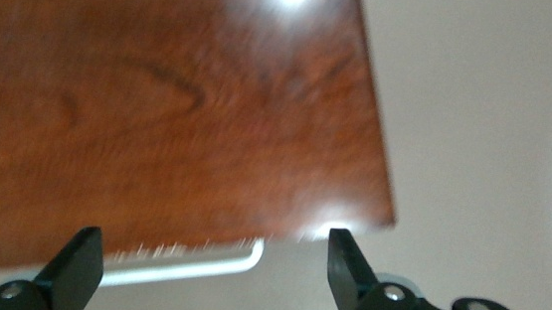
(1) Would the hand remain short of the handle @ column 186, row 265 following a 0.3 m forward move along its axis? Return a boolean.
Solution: false
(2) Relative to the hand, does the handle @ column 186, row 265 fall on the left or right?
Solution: left
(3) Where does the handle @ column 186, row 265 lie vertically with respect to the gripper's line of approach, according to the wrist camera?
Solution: down: 0.090 m
